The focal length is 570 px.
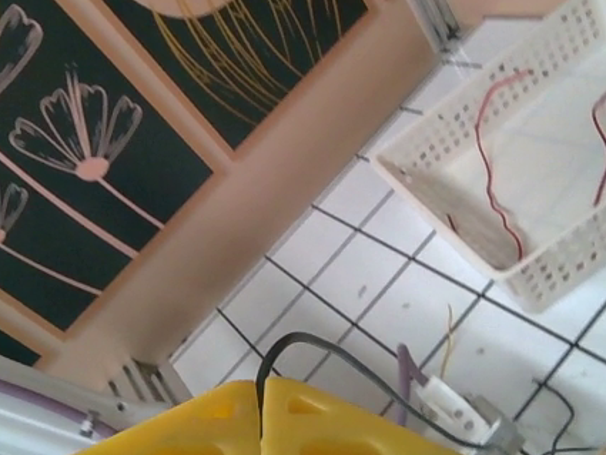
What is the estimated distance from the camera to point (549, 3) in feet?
2.534

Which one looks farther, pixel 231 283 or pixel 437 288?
pixel 231 283

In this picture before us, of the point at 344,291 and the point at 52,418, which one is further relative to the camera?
the point at 344,291

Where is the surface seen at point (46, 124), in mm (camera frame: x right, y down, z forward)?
(-314, -126, 658)

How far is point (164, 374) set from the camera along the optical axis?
2.561 feet

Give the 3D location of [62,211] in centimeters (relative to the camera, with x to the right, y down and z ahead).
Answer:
(-31.2, -2.0, 70.3)

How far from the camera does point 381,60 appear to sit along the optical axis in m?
0.909

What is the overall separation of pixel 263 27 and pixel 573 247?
498mm

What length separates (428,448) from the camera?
0.071m

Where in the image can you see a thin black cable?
[322, 344]

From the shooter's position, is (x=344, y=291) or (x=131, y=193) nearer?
(x=344, y=291)

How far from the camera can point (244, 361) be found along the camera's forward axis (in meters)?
0.701

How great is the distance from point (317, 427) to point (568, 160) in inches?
24.60

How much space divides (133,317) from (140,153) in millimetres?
242

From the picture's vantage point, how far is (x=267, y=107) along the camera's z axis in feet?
2.700

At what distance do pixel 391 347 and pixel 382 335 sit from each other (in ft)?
0.060

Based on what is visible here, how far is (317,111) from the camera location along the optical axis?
0.871 m

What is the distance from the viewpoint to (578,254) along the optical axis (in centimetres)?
50.7
